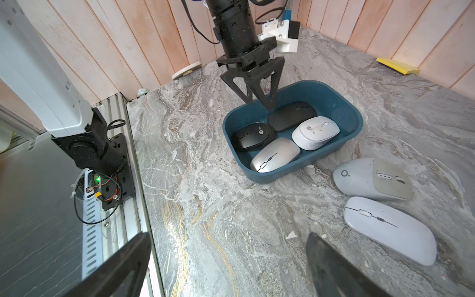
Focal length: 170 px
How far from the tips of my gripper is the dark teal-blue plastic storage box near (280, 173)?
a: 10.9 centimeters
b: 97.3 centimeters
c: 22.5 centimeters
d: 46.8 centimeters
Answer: c
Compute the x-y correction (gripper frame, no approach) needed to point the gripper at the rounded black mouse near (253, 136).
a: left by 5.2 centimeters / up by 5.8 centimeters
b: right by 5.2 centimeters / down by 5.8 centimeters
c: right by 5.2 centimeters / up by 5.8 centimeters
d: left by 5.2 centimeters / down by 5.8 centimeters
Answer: b
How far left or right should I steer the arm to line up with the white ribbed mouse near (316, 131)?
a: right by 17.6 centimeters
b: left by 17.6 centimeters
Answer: a
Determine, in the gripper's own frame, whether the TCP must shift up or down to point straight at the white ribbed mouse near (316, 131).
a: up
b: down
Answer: b
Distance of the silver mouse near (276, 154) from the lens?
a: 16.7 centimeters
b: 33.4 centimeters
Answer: b
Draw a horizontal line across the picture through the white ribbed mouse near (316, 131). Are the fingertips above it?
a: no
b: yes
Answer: a
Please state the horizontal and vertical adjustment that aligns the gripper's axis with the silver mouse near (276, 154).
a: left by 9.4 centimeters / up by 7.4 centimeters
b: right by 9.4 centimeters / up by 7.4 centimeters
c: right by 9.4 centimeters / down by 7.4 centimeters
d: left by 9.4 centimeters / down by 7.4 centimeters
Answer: c
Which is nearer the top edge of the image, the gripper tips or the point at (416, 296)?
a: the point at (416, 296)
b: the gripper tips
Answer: b
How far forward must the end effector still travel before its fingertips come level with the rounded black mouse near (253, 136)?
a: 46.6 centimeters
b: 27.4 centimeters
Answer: b
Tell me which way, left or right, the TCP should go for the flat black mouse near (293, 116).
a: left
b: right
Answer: b
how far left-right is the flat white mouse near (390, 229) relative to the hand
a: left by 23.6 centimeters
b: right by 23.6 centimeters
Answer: b
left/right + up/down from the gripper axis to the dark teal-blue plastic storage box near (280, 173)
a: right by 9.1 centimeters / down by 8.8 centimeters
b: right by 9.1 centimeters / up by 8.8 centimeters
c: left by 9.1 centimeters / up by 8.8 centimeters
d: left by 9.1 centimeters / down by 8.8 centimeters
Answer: a
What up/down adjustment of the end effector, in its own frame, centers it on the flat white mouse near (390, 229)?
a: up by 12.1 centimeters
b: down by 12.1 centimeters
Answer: b
